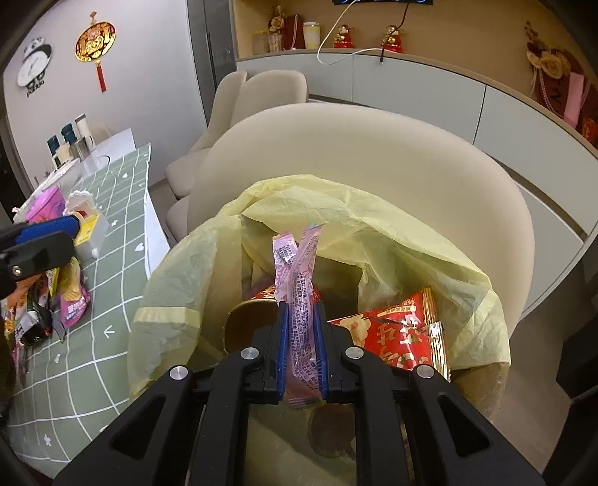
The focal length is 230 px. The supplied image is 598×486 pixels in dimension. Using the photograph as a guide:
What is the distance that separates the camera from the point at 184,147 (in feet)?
6.109

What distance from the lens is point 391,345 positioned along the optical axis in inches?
4.56

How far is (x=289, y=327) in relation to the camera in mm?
104

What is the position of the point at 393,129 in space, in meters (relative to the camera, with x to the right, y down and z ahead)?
(0.078, -0.102, 0.163)

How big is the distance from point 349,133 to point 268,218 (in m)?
0.100

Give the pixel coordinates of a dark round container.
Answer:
[247, 318]

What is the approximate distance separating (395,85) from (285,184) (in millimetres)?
594

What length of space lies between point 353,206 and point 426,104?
56.7cm

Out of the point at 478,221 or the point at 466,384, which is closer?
the point at 466,384

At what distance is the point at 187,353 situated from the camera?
0.091 meters

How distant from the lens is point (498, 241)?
0.453ft

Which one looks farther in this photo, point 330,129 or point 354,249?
point 330,129

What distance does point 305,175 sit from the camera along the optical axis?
180 millimetres

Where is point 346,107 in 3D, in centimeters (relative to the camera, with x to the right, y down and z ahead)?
(4.2, -13.1, 17.8)

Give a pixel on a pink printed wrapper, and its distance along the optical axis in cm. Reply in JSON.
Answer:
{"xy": [299, 299], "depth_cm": 11.4}

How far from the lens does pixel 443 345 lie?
0.112 metres

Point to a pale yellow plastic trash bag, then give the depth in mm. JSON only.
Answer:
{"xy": [392, 239], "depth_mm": 131}

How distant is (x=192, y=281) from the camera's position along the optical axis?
0.109m

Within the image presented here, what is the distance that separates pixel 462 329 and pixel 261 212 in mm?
157

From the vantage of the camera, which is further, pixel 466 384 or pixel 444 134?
pixel 444 134
